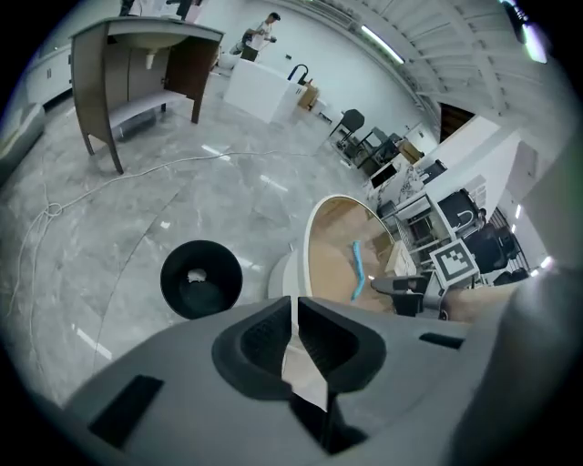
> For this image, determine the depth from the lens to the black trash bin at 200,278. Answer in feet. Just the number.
1.5
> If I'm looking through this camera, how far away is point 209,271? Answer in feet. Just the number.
1.6
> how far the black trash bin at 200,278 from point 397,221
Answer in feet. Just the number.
6.7
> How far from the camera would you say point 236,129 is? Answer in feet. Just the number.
3.4
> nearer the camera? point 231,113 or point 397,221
point 231,113
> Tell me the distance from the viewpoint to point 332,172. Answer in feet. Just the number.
5.3
